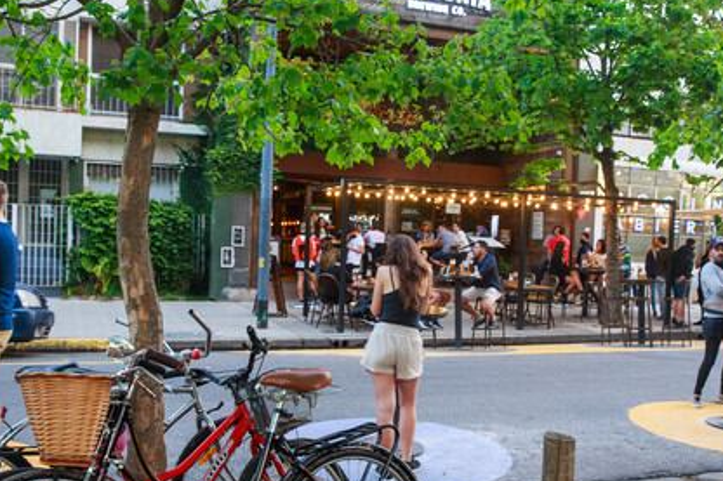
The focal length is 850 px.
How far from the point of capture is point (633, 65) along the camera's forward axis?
644 inches

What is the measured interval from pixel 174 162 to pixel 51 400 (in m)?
18.8

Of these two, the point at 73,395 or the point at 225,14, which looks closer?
the point at 73,395

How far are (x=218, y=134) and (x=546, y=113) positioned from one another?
776 centimetres

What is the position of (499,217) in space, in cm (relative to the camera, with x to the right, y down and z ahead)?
(427, -68, 2619)

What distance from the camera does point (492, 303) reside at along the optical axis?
14.7 metres

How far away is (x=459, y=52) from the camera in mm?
5457

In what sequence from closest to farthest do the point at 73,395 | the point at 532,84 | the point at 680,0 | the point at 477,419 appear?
the point at 73,395
the point at 680,0
the point at 477,419
the point at 532,84

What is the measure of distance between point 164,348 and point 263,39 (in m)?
2.28

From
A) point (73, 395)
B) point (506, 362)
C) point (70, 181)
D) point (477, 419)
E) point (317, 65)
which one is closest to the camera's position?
point (73, 395)

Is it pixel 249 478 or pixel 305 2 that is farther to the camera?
pixel 305 2

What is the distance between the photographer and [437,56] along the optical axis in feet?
17.8

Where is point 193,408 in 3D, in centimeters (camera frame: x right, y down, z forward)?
(-82, 82, 411)

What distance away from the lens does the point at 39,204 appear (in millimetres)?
20425

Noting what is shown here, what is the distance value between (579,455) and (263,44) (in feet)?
14.0

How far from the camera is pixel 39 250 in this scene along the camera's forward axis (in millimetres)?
19923

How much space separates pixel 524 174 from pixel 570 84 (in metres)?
5.19

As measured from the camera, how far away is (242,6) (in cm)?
455

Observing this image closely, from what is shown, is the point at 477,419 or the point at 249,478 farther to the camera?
the point at 477,419

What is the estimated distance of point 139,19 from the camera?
411 cm

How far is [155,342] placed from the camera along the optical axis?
163 inches

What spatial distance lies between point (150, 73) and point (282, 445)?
1741 millimetres

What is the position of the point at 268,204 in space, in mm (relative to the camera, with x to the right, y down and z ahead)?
(-1654, -639, 15269)
